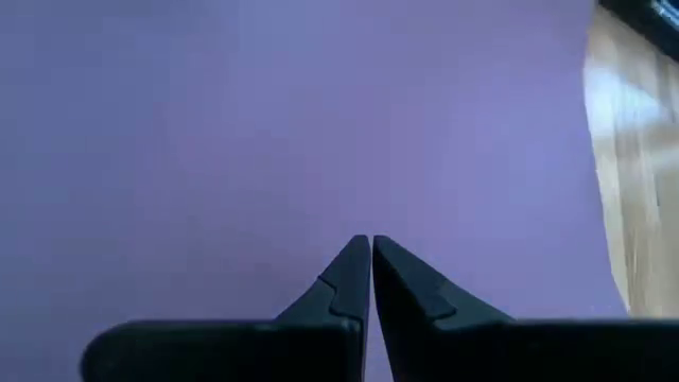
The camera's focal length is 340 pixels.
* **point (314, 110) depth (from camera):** 5.9 inches
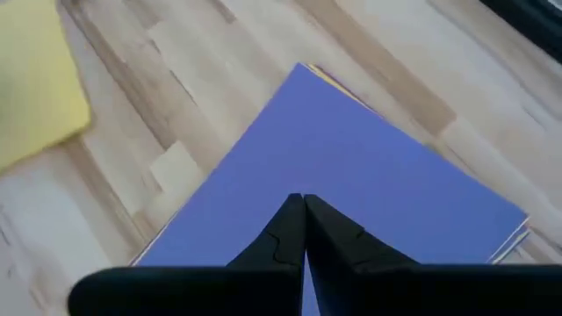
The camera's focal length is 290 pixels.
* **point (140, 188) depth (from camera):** 11.6 inches
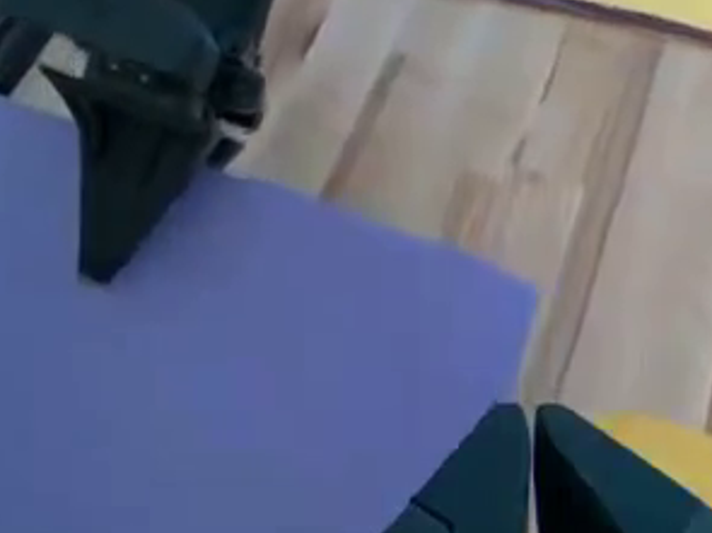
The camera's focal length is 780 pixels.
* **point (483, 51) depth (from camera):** 18.1 inches
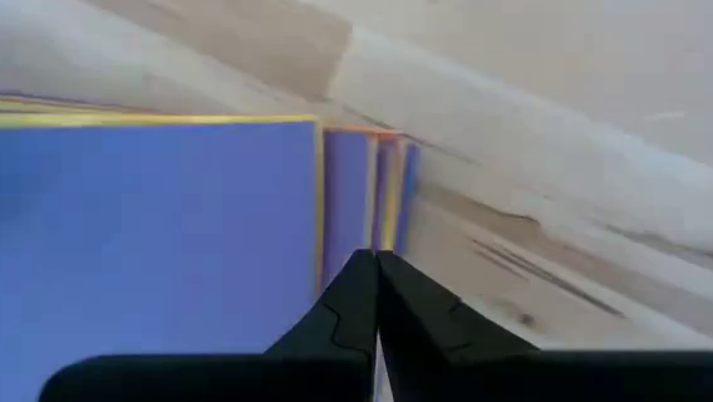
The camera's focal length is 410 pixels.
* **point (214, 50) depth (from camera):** 6.2 inches
